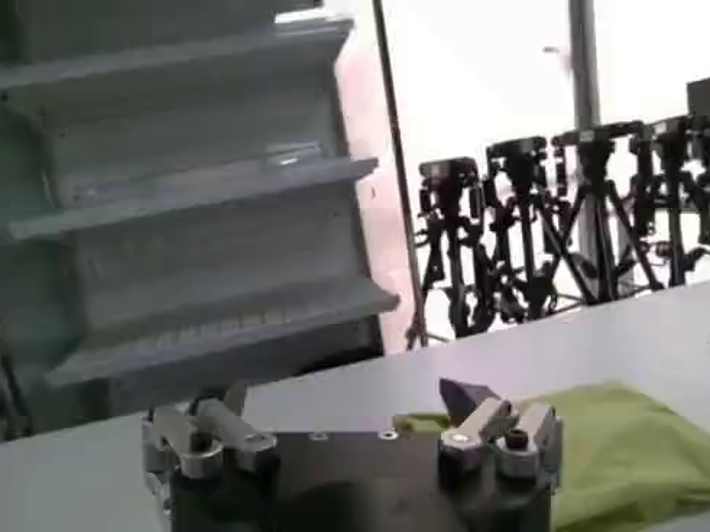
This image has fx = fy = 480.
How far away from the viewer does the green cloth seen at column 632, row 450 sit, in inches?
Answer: 16.5 inches
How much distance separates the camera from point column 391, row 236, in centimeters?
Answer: 168.2 centimeters
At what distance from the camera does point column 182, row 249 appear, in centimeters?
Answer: 145.0 centimeters
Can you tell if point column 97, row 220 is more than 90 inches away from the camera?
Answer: No
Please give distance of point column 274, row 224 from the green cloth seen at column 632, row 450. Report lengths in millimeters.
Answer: 1238 millimeters
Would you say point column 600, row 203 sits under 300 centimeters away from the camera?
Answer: Yes
